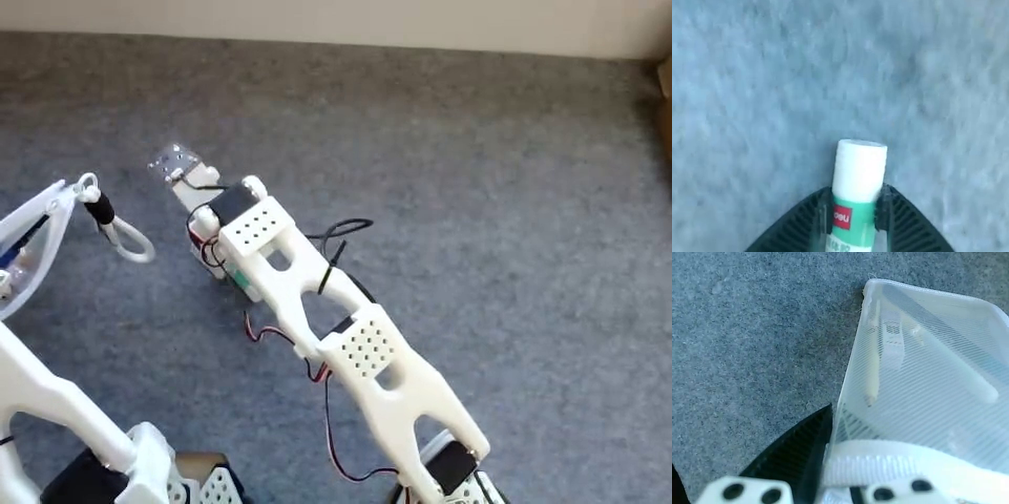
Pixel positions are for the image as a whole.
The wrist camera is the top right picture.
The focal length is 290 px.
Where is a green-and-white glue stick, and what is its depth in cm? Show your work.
Position in the image: (859, 163)
Endpoints: (833, 216), (873, 221)
Apparent size = sqrt((873 - 833)^2 + (221 - 216)^2) = 40 px
Physical size ≈ 1.6 cm
Distance from the camera = focal length * physical size / apparent size = 290 * 1.6 / 40 = 11.6 cm
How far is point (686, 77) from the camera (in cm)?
11.3
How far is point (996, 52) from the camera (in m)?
0.115
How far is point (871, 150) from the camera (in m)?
0.108
